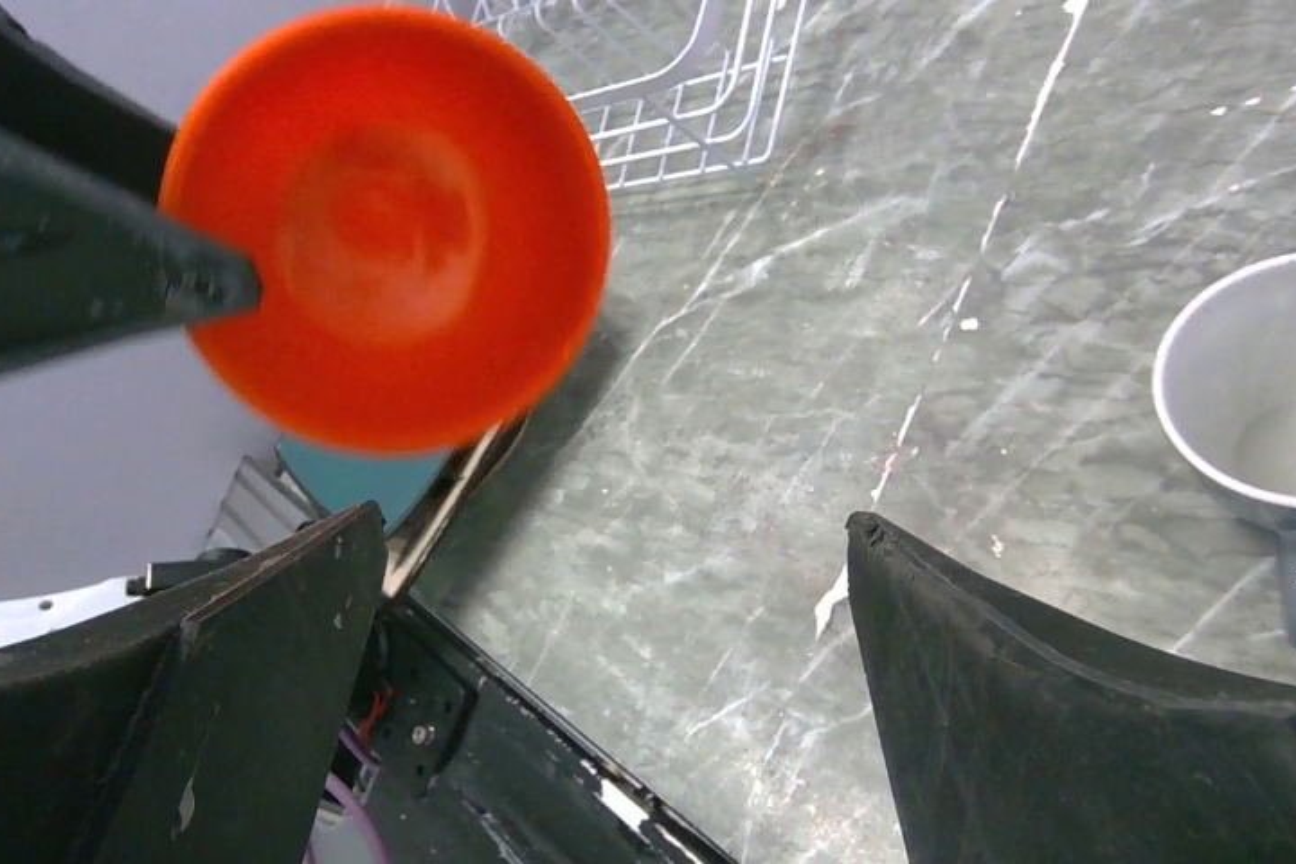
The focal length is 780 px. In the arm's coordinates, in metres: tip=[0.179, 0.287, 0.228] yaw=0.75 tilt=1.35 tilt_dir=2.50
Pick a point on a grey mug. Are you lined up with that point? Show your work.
Grey mug: at (1269, 373)
Where the gripper would land if it went straight down: (970, 650)
Offset right in the image ≈ 0.115 m
Offset up in the image ≈ 0.072 m
Image right, in the arm's axes = (cos(yaw), sin(yaw)) = (cos(0.75), sin(0.75)) = (0.732, 0.682)
Image up, in the arm's axes = (-sin(yaw), cos(yaw)) = (-0.682, 0.732)
Move = offset right × image right + offset up × image up = 0.115 × (0.732, 0.682) + 0.072 × (-0.682, 0.732) = (0.035, 0.131) m
Goal = tip + move = (0.179, 0.287) + (0.035, 0.131) = (0.214, 0.418) m
Length of the move = √(0.035² + 0.131²) = 0.136 m
Lined up (within 0.02 m)? 0.136 ≥ 0.02, so no
